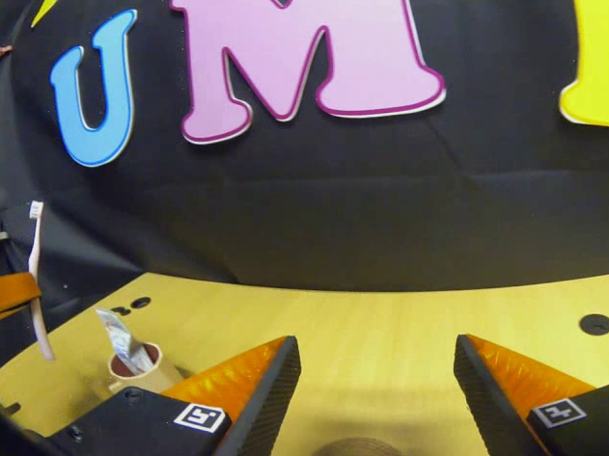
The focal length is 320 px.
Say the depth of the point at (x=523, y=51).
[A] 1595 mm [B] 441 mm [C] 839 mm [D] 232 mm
D

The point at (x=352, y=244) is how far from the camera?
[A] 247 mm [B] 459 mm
B

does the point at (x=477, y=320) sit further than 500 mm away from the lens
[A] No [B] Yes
A

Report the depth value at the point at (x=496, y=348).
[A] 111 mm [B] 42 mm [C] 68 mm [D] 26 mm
A

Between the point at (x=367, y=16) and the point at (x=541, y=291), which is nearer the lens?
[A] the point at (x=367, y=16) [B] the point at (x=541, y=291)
A

